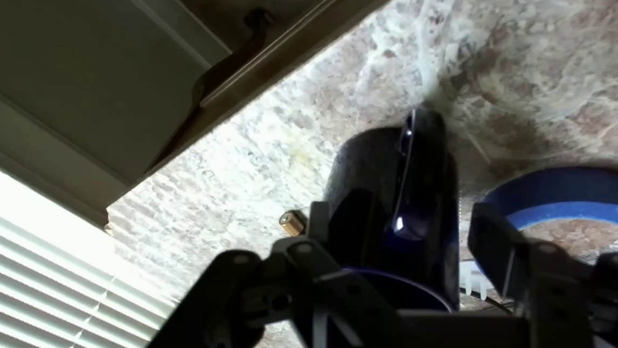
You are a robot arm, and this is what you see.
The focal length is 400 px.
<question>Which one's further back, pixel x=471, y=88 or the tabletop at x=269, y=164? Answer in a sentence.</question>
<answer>From the camera's viewpoint, the farther of pixel x=471, y=88 and the tabletop at x=269, y=164 is the tabletop at x=269, y=164.</answer>
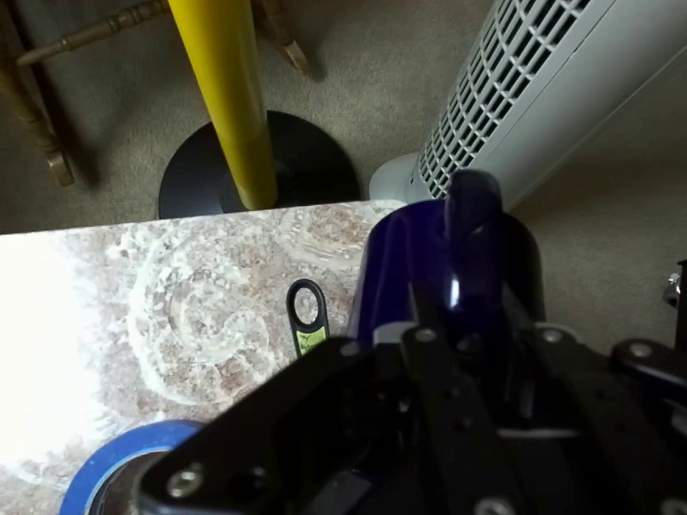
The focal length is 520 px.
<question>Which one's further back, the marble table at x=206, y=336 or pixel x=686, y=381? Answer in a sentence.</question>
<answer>From the camera's viewpoint, the farther of the marble table at x=206, y=336 and pixel x=686, y=381 is the marble table at x=206, y=336.</answer>
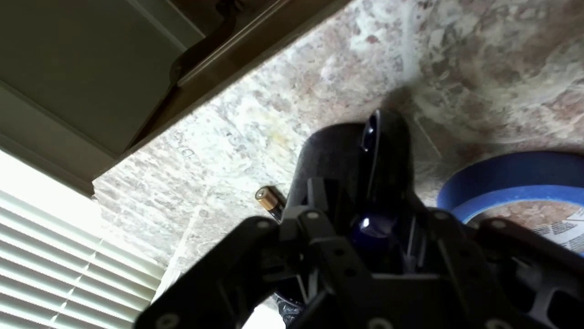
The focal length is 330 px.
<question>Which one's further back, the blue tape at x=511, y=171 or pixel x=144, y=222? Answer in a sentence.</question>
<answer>From the camera's viewpoint, the farther of the blue tape at x=511, y=171 and pixel x=144, y=222 is pixel x=144, y=222.</answer>
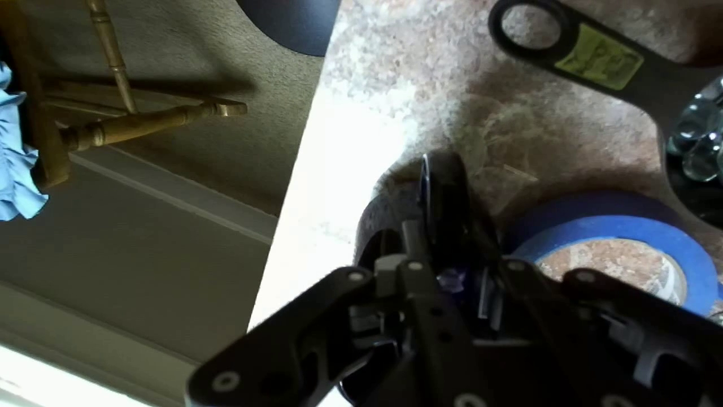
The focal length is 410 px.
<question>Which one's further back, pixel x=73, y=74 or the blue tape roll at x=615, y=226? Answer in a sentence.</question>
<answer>From the camera's viewpoint, the farther of pixel x=73, y=74 and the blue tape roll at x=615, y=226 is pixel x=73, y=74.</answer>
